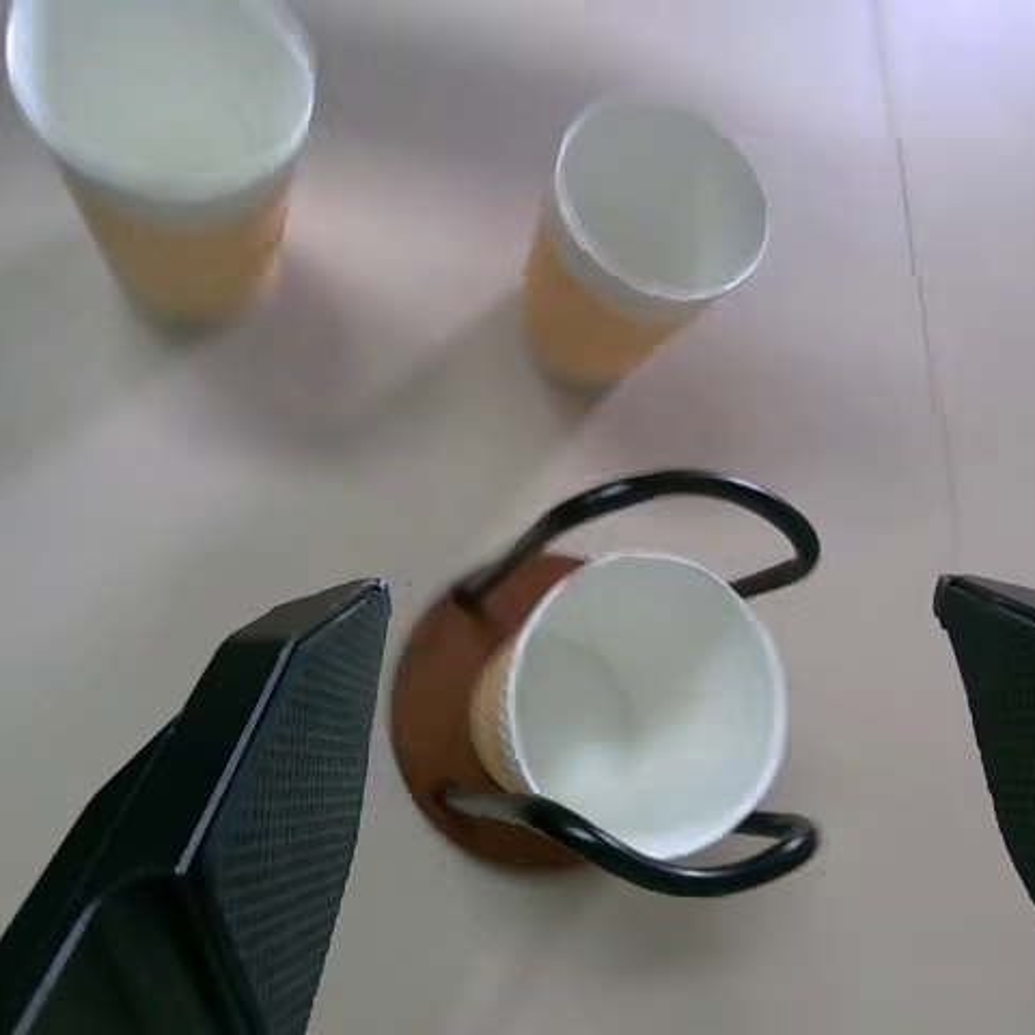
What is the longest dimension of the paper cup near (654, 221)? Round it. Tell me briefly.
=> Estimated 10 cm.
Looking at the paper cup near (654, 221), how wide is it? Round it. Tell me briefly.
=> Maybe 7 cm.
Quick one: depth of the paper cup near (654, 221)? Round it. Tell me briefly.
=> Close to 31 cm.
